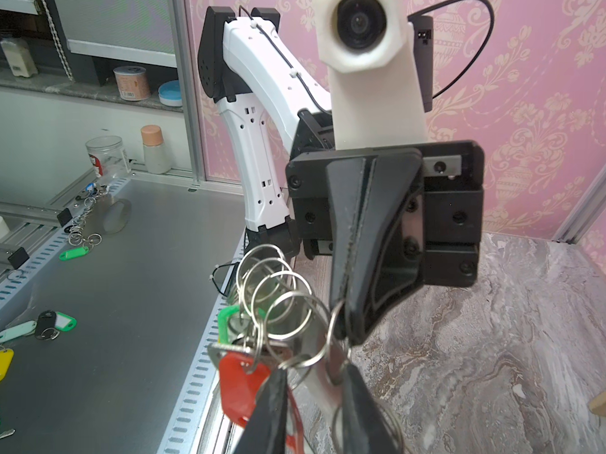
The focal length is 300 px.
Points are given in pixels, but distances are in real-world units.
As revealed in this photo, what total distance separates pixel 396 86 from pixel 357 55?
2.8 centimetres

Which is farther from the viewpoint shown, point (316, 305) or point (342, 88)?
point (342, 88)

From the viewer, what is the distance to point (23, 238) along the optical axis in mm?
636

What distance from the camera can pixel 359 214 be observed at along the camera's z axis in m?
0.12

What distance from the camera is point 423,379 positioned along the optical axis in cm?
49.1

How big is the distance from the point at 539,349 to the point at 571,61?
537 mm

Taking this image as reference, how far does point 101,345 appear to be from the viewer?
0.49 metres

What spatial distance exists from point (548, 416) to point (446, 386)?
0.15 metres

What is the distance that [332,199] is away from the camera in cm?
13.3

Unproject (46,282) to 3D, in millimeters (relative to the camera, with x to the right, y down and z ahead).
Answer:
(-456, 91, 562)

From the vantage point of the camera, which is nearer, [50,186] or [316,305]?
[316,305]

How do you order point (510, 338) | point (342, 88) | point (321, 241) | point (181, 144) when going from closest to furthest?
point (342, 88) → point (321, 241) → point (510, 338) → point (181, 144)

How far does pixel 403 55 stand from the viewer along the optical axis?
130 mm

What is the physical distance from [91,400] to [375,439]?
509mm

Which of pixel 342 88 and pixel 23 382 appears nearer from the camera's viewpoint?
pixel 342 88

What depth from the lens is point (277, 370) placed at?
0.09 m

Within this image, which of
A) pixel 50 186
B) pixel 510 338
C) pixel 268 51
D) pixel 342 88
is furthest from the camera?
pixel 50 186

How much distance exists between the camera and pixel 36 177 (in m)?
1.00

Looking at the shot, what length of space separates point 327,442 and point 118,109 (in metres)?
0.87

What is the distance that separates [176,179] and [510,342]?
0.83 m

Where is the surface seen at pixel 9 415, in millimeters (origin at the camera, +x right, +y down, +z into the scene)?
(-377, 226, 417)

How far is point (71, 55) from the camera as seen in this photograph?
0.79m

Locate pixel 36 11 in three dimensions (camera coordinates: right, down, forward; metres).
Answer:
(-0.631, -0.481, 0.714)
